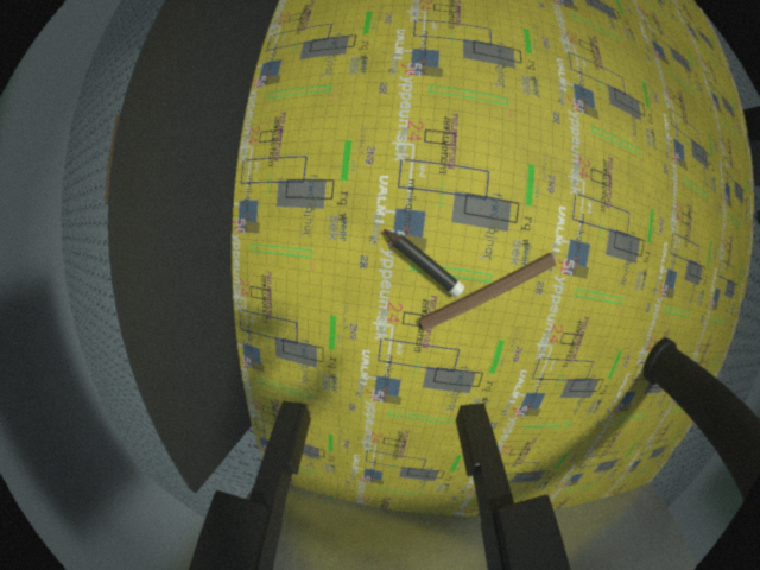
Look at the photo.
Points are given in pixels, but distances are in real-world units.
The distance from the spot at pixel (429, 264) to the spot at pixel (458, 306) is 2.6 inches.
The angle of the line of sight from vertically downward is 16°.
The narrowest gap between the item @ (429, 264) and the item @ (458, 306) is 0.3 inches.
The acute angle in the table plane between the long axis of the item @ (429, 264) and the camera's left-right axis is 38°.
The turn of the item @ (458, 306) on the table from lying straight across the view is 29°.
